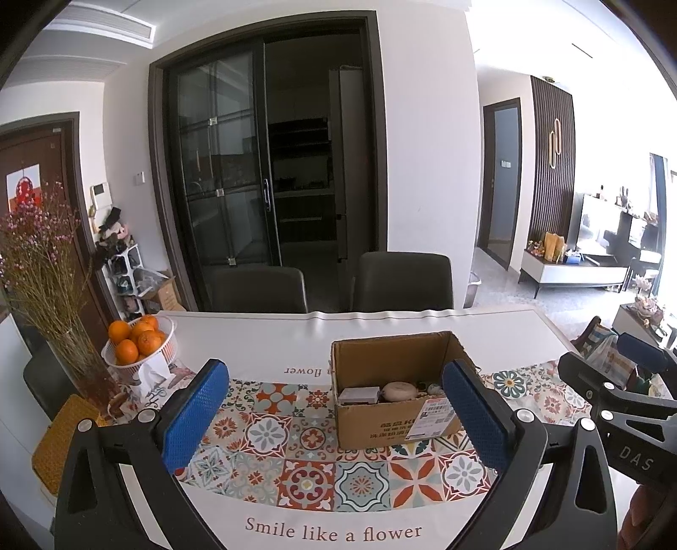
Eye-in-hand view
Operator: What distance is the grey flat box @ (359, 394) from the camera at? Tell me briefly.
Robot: It's about 48 centimetres away.
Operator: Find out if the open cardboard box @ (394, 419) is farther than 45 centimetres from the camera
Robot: Nope
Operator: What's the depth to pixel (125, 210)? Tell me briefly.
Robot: Approximately 150 centimetres.
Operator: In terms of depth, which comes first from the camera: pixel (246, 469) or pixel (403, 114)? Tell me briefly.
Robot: That's pixel (246, 469).
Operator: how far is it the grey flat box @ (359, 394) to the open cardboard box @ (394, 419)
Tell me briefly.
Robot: I'd say 13 centimetres.
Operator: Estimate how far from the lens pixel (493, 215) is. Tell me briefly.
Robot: That's 325 centimetres.
